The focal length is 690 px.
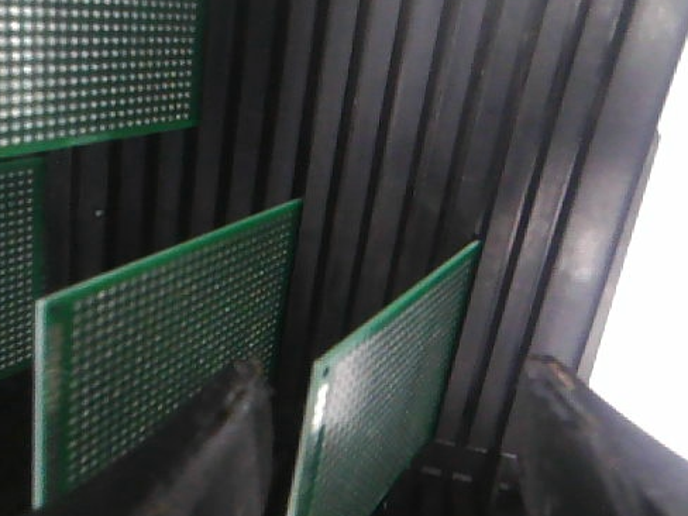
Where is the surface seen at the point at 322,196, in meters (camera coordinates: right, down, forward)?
(-0.005, -0.015, 0.174)

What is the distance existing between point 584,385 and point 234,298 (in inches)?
3.44

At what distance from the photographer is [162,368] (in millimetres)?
148

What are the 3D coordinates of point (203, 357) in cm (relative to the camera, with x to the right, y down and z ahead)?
(-3.2, 2.3, 16.1)

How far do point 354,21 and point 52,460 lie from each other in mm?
109

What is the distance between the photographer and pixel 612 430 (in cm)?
8.9

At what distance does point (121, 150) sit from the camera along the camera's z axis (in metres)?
0.179

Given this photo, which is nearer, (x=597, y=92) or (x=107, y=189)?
(x=597, y=92)

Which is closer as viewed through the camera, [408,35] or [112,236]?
[408,35]

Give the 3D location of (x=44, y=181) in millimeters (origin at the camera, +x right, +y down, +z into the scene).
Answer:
(-76, -20, 183)

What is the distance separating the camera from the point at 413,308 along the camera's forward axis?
14.5 cm

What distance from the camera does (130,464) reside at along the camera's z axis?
0.085 m

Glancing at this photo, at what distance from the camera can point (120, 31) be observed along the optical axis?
0.144 m

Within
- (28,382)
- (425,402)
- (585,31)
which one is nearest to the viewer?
(585,31)

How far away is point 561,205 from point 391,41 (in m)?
0.057

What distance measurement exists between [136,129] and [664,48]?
0.388ft

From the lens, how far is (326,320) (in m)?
0.187

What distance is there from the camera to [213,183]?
0.177 metres

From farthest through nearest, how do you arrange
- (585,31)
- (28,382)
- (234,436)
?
(28,382) → (585,31) → (234,436)

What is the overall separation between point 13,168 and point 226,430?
110 millimetres

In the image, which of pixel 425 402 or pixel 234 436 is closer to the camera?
pixel 234 436

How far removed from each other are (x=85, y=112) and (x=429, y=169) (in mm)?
78

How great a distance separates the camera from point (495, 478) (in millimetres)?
198
